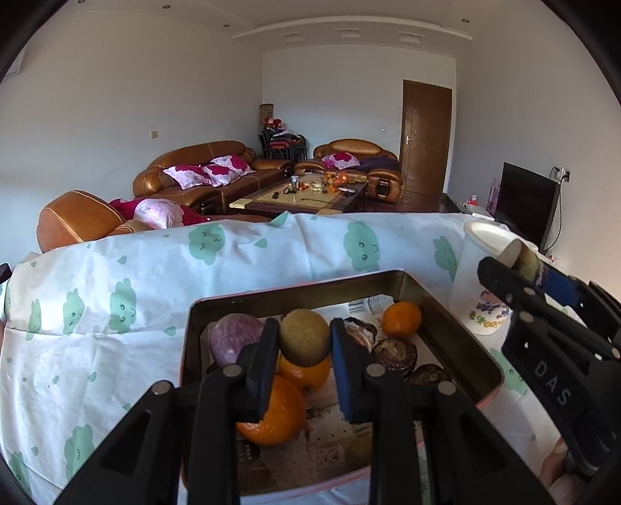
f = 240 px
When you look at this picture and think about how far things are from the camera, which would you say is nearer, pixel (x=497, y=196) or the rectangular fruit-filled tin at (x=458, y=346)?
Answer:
The rectangular fruit-filled tin at (x=458, y=346) is closer.
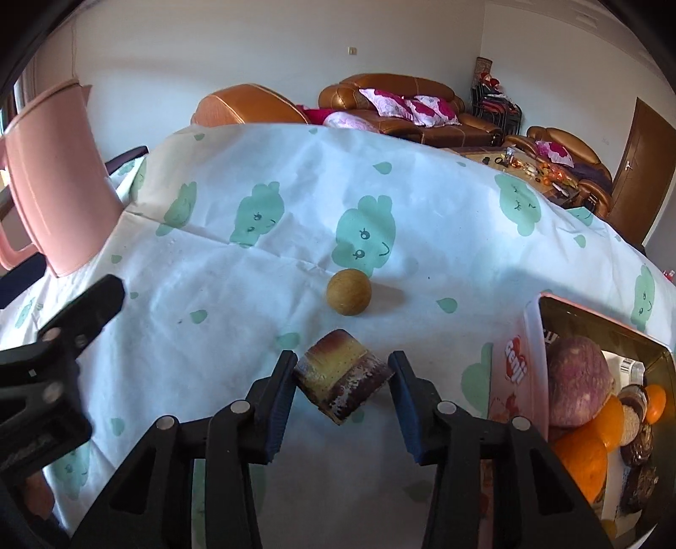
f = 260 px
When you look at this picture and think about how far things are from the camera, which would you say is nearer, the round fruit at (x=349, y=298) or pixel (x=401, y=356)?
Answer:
Pixel (x=401, y=356) is closer.
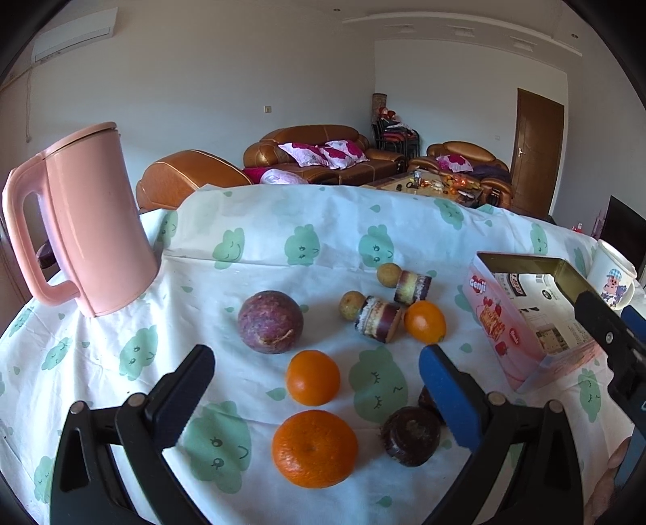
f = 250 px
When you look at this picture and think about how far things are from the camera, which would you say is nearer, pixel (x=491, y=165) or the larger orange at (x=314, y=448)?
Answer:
The larger orange at (x=314, y=448) is closer.
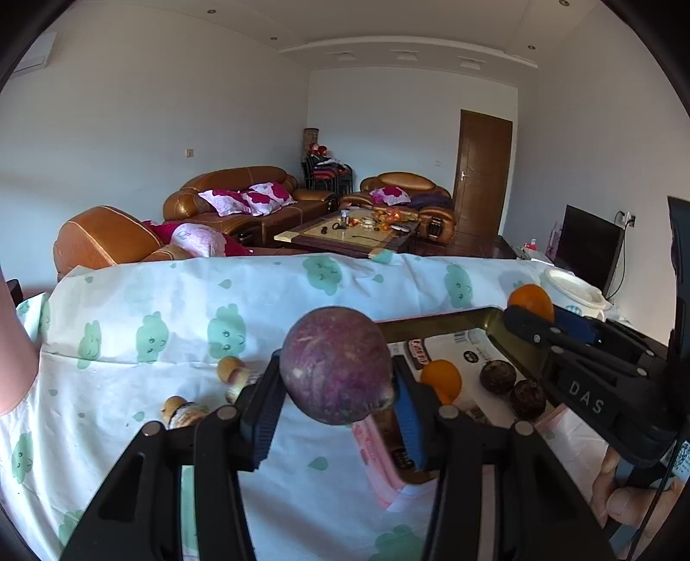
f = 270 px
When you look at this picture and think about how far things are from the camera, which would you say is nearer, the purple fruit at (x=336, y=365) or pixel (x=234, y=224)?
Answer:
The purple fruit at (x=336, y=365) is closer.
